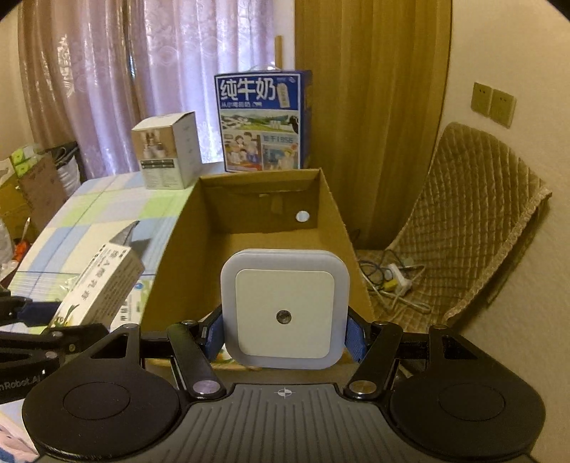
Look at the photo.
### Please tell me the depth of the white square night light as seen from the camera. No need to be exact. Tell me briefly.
The camera sees the white square night light at a depth of 11 centimetres.

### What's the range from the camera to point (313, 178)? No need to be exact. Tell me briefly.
Point (313, 178) appears at a camera distance of 44 centimetres.

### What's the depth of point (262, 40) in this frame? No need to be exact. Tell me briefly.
The distance between the lens and point (262, 40) is 113 centimetres.

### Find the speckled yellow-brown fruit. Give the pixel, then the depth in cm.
There isn't a speckled yellow-brown fruit in this view.

